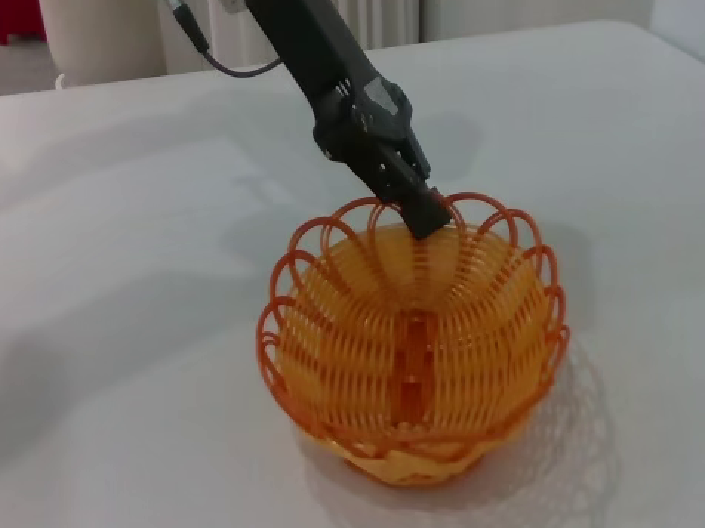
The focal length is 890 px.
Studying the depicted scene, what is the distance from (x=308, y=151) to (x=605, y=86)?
233mm

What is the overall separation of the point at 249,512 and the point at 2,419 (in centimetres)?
12.4

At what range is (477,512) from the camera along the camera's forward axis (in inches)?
13.04

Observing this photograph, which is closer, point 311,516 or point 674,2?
point 311,516

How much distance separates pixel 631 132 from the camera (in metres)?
0.60

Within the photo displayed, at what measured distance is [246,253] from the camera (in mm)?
488

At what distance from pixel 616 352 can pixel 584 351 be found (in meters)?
0.01

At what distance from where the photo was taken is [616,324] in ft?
1.39

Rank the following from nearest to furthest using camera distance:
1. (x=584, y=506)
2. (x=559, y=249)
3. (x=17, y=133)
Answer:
1. (x=584, y=506)
2. (x=559, y=249)
3. (x=17, y=133)

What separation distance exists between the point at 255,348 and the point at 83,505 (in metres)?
0.11

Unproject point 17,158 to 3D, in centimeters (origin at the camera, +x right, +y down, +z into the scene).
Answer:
(-22.6, -7.1, 60.2)

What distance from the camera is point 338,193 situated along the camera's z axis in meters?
0.55

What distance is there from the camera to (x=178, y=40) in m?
1.74

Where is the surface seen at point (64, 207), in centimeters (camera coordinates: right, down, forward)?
(-17.5, -3.4, 54.2)

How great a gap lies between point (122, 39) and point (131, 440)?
1.55 m

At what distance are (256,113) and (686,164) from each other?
11.57 inches

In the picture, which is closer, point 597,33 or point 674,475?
point 674,475

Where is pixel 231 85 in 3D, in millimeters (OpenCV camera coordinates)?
(-95, -141, 704)

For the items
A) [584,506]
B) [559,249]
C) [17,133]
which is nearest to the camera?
[584,506]

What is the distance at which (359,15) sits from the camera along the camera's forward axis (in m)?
1.56

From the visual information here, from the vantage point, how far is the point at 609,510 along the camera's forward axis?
32.9cm

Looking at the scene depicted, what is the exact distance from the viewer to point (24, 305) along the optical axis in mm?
454

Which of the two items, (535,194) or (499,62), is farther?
(499,62)
